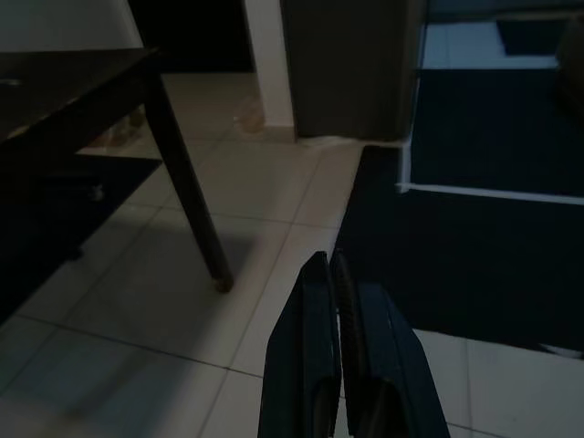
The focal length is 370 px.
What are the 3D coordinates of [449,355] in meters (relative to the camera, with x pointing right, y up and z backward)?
(0.378, -0.335, -0.877)

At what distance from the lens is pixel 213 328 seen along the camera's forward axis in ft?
3.296

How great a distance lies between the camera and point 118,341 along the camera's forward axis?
100.6 cm

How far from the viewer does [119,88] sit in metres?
0.637

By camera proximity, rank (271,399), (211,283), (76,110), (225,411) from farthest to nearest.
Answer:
(211,283)
(225,411)
(76,110)
(271,399)

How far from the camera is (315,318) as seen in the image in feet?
0.257

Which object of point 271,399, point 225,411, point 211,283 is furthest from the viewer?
point 211,283

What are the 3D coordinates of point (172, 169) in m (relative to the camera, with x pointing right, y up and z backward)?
(-0.262, 0.101, -0.826)

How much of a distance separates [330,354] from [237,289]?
3.462 ft

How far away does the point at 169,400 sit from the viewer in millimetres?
873

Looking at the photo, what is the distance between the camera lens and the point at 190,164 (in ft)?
2.799

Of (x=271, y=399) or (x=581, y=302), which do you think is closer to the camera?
(x=271, y=399)

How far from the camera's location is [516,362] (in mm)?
849

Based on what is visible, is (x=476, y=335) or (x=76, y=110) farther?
(x=476, y=335)

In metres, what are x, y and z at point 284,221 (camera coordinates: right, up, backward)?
(-0.023, -0.023, -1.302)

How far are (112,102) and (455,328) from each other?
910 millimetres

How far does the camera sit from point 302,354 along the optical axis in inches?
2.80

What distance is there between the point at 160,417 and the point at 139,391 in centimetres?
9.2

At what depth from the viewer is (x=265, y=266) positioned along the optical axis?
1.152 m

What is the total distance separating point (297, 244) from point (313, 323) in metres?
1.137

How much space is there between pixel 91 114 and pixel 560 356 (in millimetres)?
1089

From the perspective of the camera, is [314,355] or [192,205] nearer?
[314,355]

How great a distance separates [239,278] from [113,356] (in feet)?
1.276
